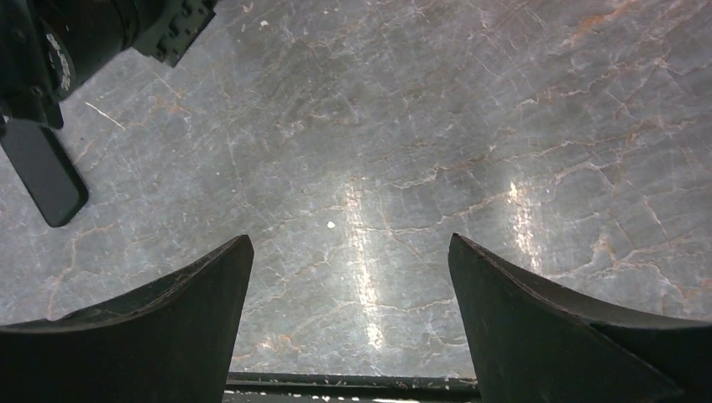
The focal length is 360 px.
**Question:** Need depth of pixel [56, 344] from the camera.
**Answer:** Estimated at 52 mm.

**Question:** Need depth of pixel [434, 324] from the camera.
**Answer:** Estimated at 323 mm.

**Question:** Need depth of pixel [123, 313] from the camera.
**Answer:** Estimated at 75 mm.

